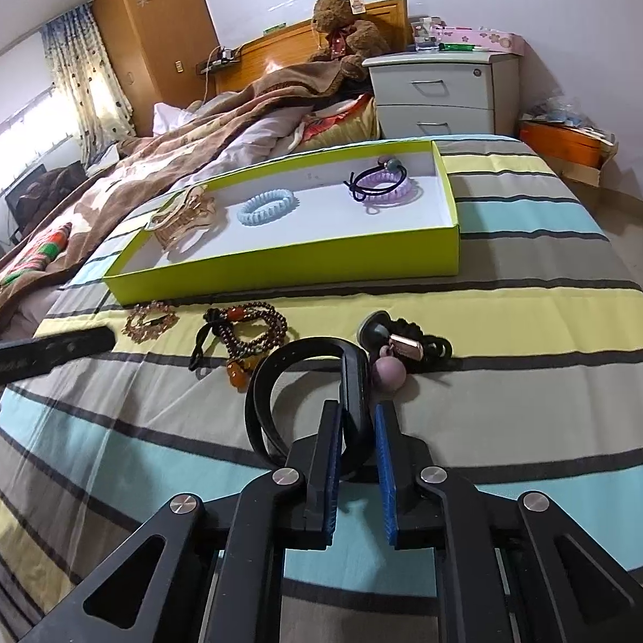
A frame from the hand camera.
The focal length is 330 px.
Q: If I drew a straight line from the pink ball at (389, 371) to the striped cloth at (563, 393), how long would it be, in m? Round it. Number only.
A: 0.08
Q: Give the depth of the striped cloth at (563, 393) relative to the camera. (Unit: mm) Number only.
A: 125
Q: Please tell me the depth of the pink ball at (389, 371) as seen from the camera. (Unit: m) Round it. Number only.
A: 0.14
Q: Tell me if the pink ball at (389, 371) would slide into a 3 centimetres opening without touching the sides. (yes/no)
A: Yes.
